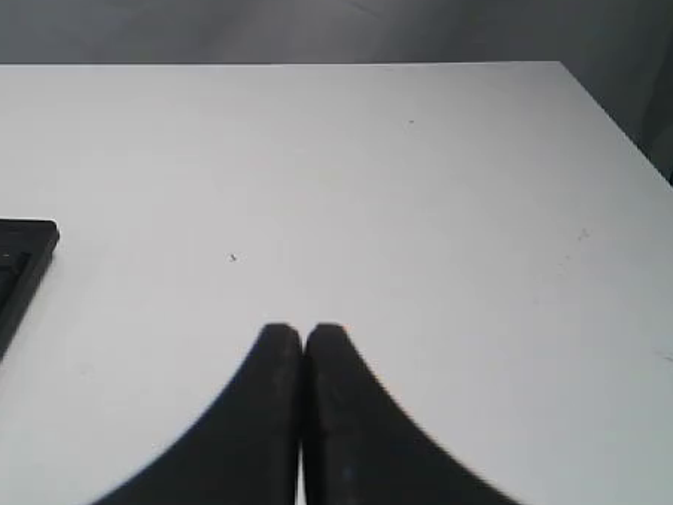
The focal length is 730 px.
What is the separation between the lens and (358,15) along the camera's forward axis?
0.879 m

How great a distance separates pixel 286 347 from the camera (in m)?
0.105

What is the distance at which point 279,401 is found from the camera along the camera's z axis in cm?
9.0

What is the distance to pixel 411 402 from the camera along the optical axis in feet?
1.127

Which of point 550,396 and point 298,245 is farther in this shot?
point 298,245

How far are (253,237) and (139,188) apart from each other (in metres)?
0.097

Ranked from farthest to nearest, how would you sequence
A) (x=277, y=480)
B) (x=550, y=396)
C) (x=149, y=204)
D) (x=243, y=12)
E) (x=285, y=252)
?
(x=243, y=12), (x=149, y=204), (x=285, y=252), (x=550, y=396), (x=277, y=480)

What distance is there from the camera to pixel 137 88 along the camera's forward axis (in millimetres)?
609

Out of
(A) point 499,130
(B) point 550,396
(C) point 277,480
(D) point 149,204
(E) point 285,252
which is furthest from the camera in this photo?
(A) point 499,130

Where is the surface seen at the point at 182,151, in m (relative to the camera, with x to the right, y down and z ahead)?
(-0.112, -0.074, 0.525)

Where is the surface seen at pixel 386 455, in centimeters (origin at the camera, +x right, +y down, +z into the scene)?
(0.5, 2.1, 7.8)

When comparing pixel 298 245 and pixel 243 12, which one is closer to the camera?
pixel 298 245

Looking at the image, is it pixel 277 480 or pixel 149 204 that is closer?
pixel 277 480

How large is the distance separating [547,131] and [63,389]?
1.310 ft

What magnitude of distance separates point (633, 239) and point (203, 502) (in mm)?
437

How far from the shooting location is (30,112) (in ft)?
1.857

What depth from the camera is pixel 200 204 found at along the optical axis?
469 millimetres

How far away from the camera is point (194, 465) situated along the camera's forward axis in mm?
74

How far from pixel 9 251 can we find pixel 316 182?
20.1cm

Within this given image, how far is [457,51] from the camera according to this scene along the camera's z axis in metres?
0.934

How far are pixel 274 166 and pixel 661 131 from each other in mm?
757

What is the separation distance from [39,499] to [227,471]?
0.257m

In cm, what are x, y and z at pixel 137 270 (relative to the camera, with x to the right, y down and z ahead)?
(-11.3, 1.0, 41.2)
